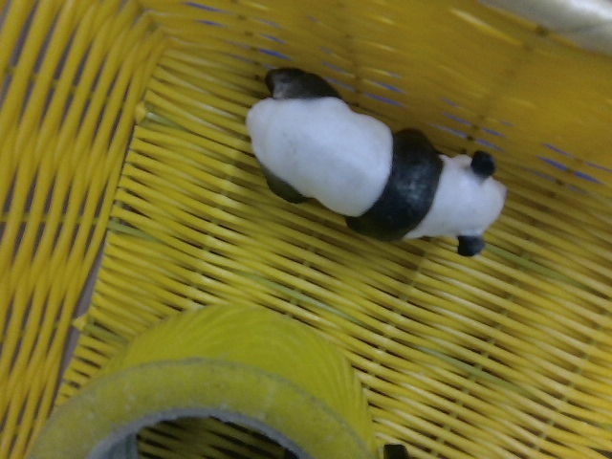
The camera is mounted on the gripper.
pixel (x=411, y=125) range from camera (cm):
15.8
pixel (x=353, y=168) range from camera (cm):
11.9
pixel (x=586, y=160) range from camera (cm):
14.0
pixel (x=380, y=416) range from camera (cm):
17.3
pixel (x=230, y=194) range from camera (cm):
16.6
